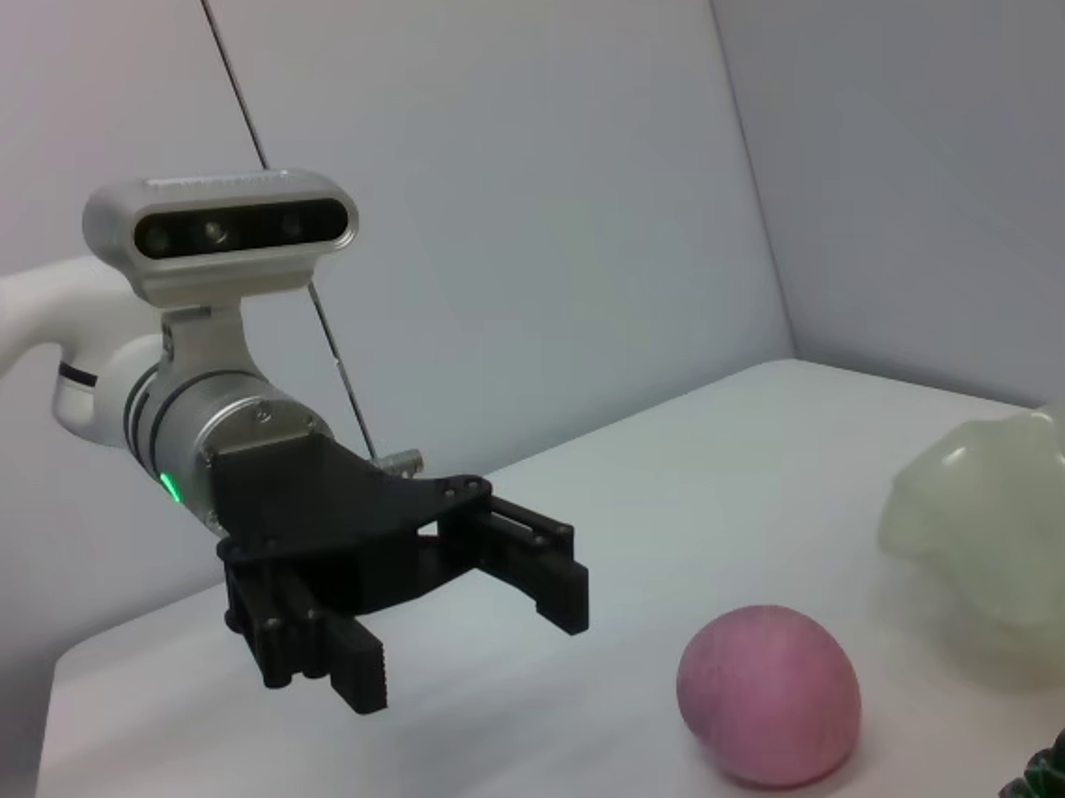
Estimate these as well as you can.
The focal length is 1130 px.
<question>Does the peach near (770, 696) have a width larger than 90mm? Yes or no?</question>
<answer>no</answer>
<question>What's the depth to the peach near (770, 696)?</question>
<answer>About 40.1cm.</answer>
